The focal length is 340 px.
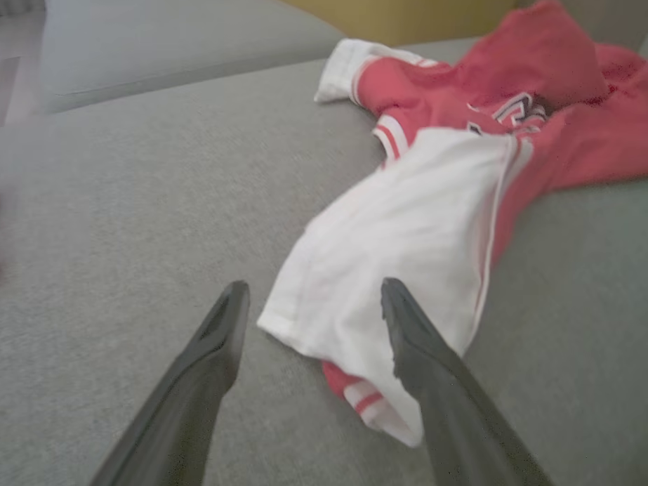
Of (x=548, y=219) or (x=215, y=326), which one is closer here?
(x=215, y=326)

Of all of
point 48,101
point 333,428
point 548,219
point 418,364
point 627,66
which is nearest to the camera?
point 418,364

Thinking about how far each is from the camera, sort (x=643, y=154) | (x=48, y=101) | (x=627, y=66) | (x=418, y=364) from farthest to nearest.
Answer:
1. (x=48, y=101)
2. (x=627, y=66)
3. (x=643, y=154)
4. (x=418, y=364)

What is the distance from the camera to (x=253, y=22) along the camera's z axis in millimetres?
630

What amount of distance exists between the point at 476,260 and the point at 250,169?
160 millimetres

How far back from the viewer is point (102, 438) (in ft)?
0.412

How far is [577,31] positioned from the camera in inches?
10.40

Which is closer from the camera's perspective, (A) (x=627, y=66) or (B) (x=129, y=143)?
(B) (x=129, y=143)

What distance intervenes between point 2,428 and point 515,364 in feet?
0.734

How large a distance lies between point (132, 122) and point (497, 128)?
0.293 metres

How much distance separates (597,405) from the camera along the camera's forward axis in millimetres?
155

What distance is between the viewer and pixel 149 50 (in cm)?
53.6

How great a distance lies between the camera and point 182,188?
0.737 ft

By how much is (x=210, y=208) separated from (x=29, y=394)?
0.127m

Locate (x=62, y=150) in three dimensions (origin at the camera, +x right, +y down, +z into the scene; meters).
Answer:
(-0.207, -0.073, 0.264)

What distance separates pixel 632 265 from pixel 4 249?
369mm

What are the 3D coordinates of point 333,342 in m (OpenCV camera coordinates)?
(0.004, 0.039, 0.133)

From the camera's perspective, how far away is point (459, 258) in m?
0.138

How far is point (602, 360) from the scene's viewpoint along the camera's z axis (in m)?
0.168

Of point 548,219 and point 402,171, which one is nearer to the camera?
point 402,171

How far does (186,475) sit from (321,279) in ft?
0.307

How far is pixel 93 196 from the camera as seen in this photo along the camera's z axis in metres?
0.219

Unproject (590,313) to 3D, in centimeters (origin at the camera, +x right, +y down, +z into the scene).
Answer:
(14.2, 3.8, 18.1)
